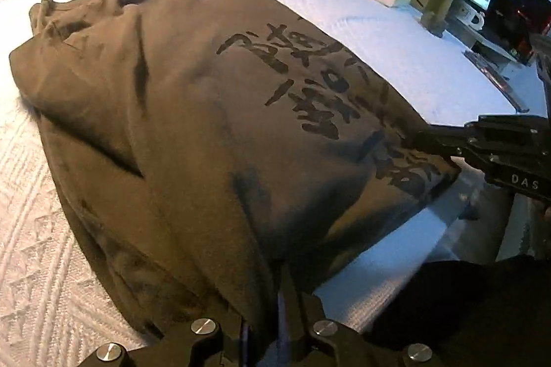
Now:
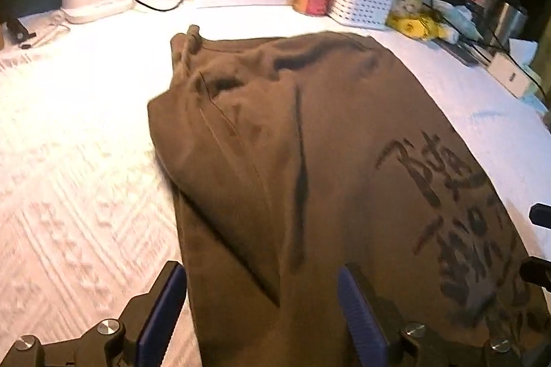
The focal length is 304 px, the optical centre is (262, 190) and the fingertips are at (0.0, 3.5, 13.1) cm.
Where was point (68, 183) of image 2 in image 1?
out of view
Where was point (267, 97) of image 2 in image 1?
[111, 27]
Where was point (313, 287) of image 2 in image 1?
[161, 138]
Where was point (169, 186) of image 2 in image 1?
[34, 112]
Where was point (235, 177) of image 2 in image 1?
[82, 83]
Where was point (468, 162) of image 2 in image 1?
[319, 38]
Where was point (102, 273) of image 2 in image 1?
out of view
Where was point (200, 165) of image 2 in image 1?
[52, 85]
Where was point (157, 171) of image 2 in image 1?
[27, 107]
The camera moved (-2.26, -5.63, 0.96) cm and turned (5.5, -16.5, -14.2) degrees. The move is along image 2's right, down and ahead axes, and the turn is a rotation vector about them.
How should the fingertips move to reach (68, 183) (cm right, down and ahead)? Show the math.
In image 1: out of view, so can't triangulate
Depth ≈ 16.5 cm
Right of the camera ≈ -12.4 cm
Down from the camera ≈ -0.5 cm
From the fingertips = (right, down, depth) − fingertips = (-12.4, -0.5, 16.5) − (0.0, 3.5, 13.1) = (-12.4, -4.0, 3.4) cm
If I closed now, would that point be between the fingertips? no
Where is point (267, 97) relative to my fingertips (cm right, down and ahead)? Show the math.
In image 1: (111, 27)
Lens distortion: too large to triangulate
Depth ≈ 21.6 cm
Right of the camera ≈ 0.3 cm
Down from the camera ≈ -6.8 cm
From the fingertips = (right, down, depth) − fingertips = (0.3, -6.8, 21.6) − (0.0, 3.5, 13.1) = (0.3, -10.3, 8.5) cm
If I closed now, would that point be between the fingertips? no
